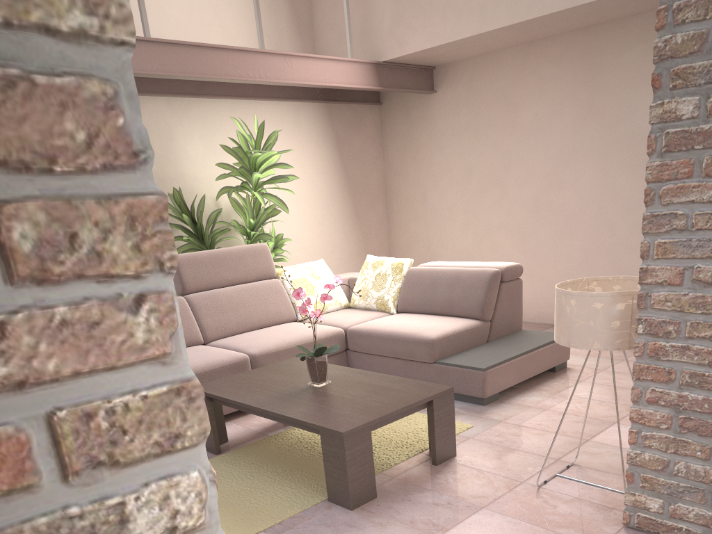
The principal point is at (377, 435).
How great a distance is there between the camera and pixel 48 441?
46cm

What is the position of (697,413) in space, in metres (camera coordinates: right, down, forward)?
(1.02, -0.07, 2.01)

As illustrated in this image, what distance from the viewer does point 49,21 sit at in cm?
41

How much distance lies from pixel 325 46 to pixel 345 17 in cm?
72

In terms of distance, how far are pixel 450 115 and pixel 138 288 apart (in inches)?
236

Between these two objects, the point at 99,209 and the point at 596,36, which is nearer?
the point at 99,209

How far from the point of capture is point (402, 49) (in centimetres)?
507

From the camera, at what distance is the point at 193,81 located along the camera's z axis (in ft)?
16.0

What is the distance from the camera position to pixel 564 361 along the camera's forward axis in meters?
4.25

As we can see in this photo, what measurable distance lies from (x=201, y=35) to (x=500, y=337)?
3404 millimetres

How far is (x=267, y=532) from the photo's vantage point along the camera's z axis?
8.20ft

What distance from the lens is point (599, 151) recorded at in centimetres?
490

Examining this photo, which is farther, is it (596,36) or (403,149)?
(403,149)

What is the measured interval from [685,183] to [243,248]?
329 centimetres

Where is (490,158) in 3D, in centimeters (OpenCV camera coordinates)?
(100, -245, 557)

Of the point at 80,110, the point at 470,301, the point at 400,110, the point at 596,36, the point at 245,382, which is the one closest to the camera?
the point at 80,110

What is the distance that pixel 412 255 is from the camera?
21.5 ft

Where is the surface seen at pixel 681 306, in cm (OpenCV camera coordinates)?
(93, -40, 194)

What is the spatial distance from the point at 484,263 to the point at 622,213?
138 centimetres

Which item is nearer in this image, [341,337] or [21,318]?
[21,318]

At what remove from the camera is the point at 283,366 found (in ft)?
11.7

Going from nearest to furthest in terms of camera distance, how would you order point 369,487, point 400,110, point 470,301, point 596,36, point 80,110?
1. point 80,110
2. point 369,487
3. point 470,301
4. point 596,36
5. point 400,110

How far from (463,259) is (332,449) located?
4081 mm
